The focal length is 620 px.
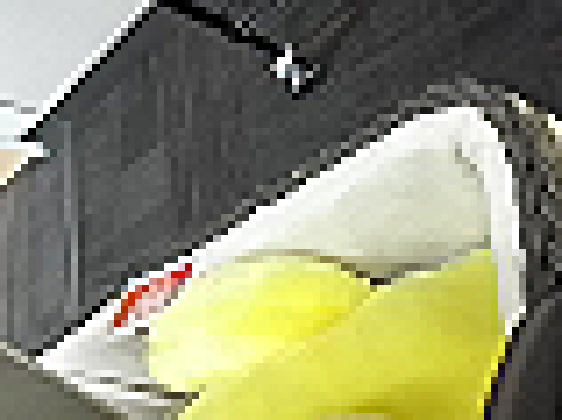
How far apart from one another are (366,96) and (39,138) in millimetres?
1375

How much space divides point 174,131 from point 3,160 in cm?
114.2

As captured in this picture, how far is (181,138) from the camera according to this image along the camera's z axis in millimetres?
1608

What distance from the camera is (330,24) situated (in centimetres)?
125.6

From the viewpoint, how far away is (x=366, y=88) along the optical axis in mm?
1151

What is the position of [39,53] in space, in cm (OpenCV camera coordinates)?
(-64.0, -42.1, 179.3)

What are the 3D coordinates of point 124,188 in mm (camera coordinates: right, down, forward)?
(-418, -58, 1784)

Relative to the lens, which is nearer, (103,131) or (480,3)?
(480,3)

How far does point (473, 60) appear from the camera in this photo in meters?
0.979

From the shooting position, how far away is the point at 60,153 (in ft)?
7.069

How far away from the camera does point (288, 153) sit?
1292 mm

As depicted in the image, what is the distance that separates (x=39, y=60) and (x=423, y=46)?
117.9 centimetres

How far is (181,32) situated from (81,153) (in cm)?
56.9

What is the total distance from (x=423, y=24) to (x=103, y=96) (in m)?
1.196

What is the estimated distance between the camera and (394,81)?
1.099 meters

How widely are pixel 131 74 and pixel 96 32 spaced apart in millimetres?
173

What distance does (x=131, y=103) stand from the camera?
184.5cm

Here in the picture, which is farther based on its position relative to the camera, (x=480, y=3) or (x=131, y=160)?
(x=131, y=160)

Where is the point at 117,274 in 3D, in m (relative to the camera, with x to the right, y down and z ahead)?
(-0.424, 0.171, 1.729)

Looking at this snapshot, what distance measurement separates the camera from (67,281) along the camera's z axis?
1945mm
